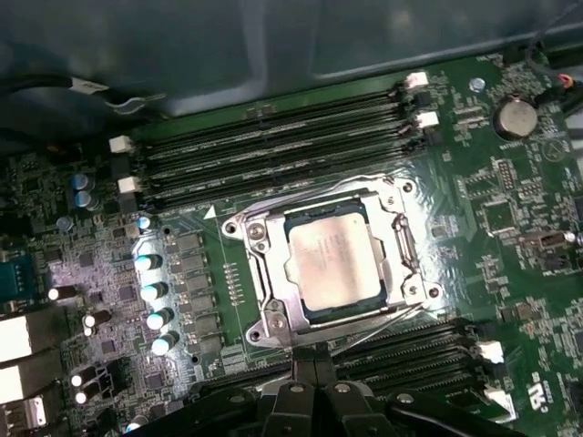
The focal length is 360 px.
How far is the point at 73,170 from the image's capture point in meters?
0.18

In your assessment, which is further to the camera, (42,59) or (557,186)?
(557,186)

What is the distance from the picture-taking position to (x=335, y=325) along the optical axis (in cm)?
18.1

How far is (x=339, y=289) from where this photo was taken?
17.7cm

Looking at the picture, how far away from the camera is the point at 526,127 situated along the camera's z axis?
0.617 ft

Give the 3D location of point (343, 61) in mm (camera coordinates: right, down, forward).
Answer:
(26, -78, 175)

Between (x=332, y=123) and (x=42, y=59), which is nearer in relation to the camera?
(x=42, y=59)

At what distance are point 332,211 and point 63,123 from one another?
134 mm

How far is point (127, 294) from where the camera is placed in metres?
0.18

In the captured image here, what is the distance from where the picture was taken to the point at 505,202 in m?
0.19

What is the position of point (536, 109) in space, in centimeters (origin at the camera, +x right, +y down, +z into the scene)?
(13.6, -6.2, 19.6)

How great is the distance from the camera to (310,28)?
5.55 inches

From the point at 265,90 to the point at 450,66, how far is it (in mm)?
102

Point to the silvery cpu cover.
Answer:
(402,250)

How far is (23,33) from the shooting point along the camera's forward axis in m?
0.11

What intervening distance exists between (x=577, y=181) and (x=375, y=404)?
177 millimetres

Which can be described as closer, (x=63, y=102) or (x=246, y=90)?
(x=63, y=102)

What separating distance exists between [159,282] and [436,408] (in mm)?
137
